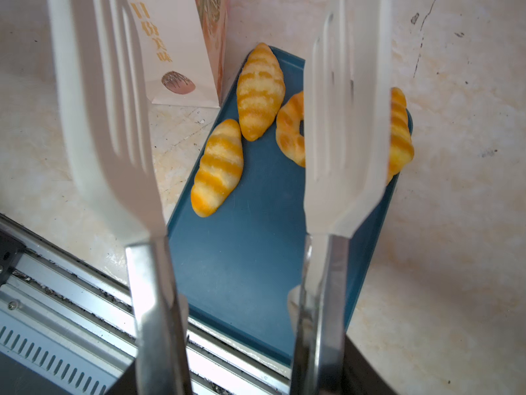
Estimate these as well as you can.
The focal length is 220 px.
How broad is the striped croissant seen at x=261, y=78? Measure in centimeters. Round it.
7 cm.
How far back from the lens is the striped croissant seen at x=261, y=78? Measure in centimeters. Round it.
29 cm.
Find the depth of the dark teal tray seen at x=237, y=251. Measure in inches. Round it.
12 in.
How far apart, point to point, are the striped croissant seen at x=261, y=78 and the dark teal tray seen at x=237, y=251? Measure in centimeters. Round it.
22 cm.
